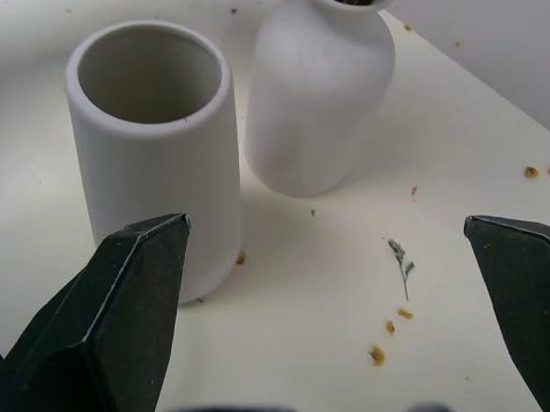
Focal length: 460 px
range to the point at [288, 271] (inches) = 11.1
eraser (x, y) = Not in the image.
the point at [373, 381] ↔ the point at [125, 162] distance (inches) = 7.3
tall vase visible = Yep.
